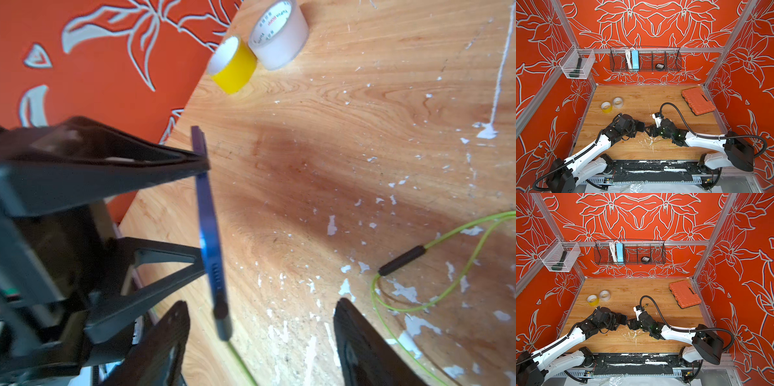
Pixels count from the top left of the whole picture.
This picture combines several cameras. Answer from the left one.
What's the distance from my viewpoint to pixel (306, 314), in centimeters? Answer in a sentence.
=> The z-distance from the camera to pixel (306, 314) is 20.2 centimeters.
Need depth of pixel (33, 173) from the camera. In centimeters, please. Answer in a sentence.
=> In this image, the depth of pixel (33, 173) is roughly 8.1 centimeters.
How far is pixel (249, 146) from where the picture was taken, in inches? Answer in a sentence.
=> From where the picture was taken, pixel (249, 146) is about 13.6 inches away.
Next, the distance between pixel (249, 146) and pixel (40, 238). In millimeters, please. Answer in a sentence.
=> The segment joining pixel (249, 146) and pixel (40, 238) has a length of 275 millimeters.
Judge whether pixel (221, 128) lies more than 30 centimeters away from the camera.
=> Yep.
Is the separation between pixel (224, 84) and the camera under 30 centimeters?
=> Nope.
